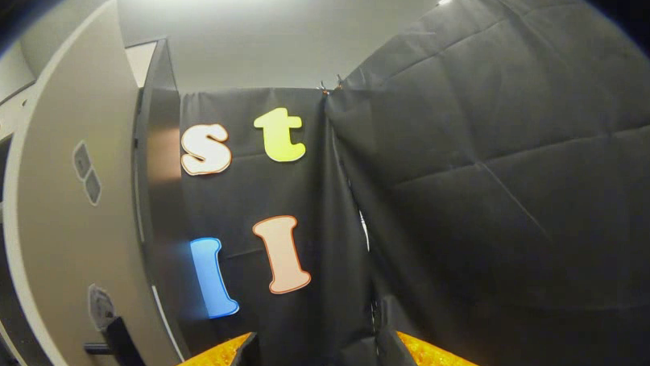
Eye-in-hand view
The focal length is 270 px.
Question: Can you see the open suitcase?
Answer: no

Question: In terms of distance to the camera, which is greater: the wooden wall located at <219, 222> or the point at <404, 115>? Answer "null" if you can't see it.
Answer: null

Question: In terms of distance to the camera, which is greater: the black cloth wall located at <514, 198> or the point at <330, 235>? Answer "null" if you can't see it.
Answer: the point at <330, 235>

